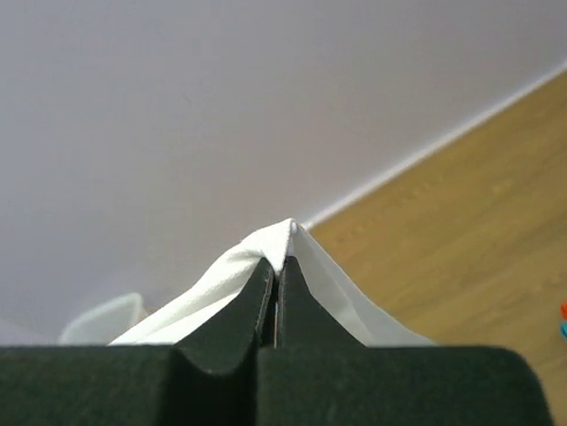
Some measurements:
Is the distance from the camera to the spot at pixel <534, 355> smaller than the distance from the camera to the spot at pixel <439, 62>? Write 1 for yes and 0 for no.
1
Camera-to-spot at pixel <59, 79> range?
618 millimeters
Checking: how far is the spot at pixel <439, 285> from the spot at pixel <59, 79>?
582 millimeters
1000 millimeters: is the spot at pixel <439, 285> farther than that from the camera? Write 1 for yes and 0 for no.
0
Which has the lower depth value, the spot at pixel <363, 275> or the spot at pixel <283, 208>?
the spot at pixel <363, 275>
